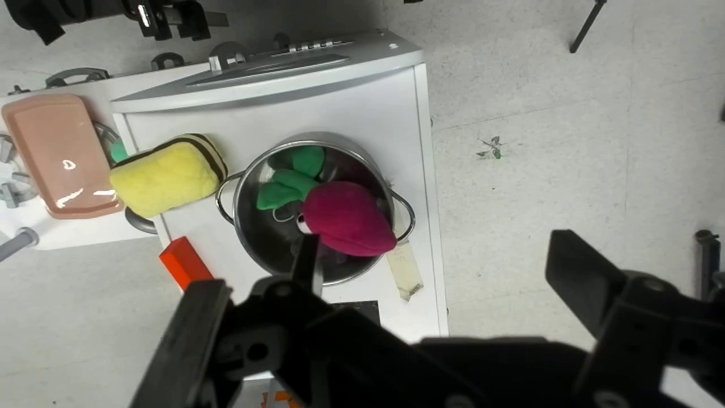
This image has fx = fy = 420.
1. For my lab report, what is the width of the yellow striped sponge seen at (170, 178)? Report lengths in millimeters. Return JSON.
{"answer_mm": 48}
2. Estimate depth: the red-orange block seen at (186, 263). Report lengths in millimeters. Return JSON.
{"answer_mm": 372}
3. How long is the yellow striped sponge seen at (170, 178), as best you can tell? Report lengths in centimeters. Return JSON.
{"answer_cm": 8.3}
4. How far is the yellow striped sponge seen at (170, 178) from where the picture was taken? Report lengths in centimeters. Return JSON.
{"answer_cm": 30.8}
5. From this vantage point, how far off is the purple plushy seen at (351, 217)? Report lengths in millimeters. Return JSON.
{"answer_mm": 292}
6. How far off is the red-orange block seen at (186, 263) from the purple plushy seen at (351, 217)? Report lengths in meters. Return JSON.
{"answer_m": 0.175}
